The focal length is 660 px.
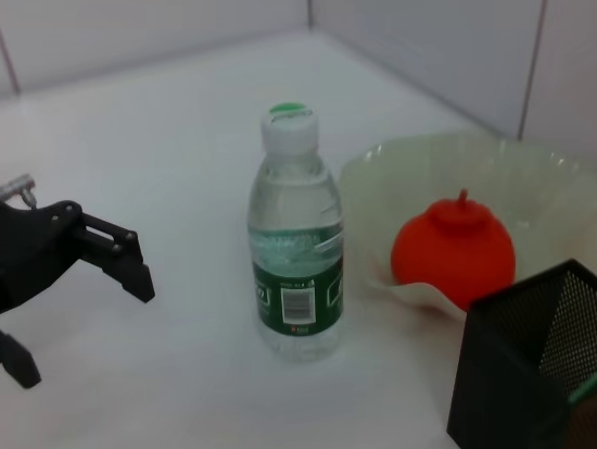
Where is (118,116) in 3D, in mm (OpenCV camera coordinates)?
(-202, -121, 741)

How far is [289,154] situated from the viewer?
359 millimetres

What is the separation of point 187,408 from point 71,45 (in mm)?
548

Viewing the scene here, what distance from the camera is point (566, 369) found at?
1.268 ft

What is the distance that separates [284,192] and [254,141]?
1.061ft

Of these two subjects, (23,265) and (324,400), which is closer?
(23,265)

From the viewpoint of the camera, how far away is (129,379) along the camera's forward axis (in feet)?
1.447

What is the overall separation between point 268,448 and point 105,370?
129 millimetres

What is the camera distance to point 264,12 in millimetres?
891

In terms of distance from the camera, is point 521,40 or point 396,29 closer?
point 521,40

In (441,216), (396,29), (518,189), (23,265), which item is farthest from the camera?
(396,29)

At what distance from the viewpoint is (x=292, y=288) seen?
40.2cm

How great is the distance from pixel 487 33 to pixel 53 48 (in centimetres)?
50.4

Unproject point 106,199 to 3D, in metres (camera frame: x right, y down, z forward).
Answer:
(-0.178, -0.023, 0.612)

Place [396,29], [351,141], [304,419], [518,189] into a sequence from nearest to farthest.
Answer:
[304,419]
[518,189]
[351,141]
[396,29]

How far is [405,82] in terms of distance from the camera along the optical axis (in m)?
0.781

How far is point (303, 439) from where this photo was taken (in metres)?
0.401

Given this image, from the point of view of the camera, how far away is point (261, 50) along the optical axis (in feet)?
2.875

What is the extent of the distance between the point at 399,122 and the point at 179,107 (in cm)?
25.2

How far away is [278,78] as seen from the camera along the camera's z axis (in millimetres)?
806

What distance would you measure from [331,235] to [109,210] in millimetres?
282

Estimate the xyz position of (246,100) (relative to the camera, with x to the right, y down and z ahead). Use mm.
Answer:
(-60, -144, 764)
